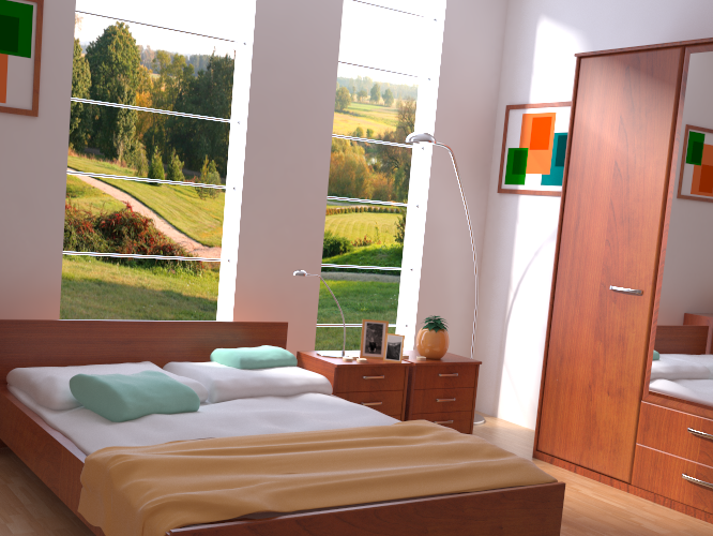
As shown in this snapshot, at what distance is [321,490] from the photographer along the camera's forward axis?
279 cm

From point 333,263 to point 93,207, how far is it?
1834 millimetres

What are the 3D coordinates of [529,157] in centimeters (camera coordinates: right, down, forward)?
(100, -64, 550)

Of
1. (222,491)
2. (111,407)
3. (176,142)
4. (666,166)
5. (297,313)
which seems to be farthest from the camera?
(176,142)

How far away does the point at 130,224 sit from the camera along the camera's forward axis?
6.72 meters

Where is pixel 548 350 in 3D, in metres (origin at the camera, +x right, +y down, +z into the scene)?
(0.95, 0.41, 4.69)

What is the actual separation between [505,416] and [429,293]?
857 mm

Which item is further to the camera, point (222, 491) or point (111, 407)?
point (111, 407)

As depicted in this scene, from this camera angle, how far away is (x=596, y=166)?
14.7 feet

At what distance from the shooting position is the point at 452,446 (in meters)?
3.37

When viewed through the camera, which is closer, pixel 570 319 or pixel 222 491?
pixel 222 491

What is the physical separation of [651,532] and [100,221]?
4.37 meters

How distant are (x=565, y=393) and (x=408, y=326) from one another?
4.29 ft

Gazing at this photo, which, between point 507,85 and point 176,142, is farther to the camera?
point 176,142

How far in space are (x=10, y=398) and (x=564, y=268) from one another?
8.50 ft

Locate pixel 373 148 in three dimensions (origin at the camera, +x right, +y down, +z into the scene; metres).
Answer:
(0.13, -0.91, 7.34)

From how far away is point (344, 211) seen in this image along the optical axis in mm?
7319

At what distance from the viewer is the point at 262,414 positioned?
3730 mm

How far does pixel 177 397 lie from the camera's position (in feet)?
12.0

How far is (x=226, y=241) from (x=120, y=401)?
1.70 metres

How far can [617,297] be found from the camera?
4.34 metres

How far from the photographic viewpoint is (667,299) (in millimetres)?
4098

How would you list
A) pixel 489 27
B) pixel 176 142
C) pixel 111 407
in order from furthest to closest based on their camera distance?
pixel 176 142
pixel 489 27
pixel 111 407
